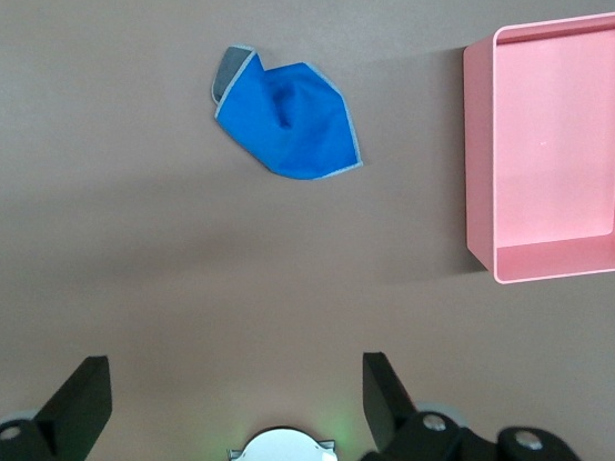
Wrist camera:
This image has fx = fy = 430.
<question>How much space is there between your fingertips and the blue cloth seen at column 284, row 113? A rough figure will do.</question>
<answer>17 inches.</answer>
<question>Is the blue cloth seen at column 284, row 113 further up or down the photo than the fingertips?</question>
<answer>Up.</answer>
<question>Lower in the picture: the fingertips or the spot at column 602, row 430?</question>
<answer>The spot at column 602, row 430.</answer>
